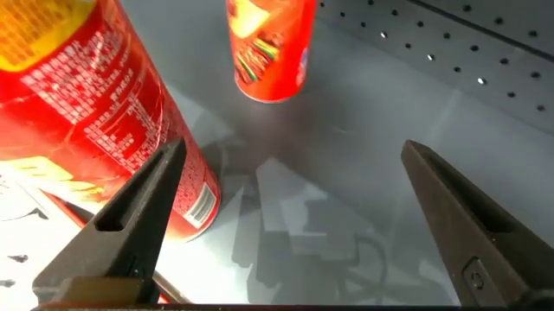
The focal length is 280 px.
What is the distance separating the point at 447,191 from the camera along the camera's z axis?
0.089 meters

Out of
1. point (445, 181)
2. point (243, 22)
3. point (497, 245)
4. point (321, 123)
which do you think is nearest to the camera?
point (497, 245)

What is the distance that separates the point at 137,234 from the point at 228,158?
0.178 metres

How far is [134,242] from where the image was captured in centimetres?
7.5

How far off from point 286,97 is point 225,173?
0.313 ft

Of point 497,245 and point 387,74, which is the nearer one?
point 497,245

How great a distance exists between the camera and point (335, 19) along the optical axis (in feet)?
1.059

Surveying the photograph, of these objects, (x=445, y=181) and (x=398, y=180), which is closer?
(x=445, y=181)

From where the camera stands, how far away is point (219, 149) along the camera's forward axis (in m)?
0.258

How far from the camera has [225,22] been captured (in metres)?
0.338

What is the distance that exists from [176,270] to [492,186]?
277 mm

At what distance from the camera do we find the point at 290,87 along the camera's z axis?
26.9 centimetres

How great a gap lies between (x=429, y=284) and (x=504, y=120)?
189 millimetres

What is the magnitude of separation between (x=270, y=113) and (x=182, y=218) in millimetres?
133

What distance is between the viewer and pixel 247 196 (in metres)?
0.239

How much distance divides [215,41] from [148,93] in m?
0.236

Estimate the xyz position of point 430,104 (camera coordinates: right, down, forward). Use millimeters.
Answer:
(158, -51, 286)

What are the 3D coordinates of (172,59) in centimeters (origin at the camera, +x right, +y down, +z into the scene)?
(-11.4, -10.7, 31.2)

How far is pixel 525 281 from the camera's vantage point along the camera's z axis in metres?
0.063

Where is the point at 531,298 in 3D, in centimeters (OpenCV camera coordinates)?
(5.6, 3.1, 6.1)

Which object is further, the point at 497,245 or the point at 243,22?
the point at 243,22

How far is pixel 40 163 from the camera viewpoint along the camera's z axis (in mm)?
91

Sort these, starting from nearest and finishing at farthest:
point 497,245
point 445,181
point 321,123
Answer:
1. point 497,245
2. point 445,181
3. point 321,123
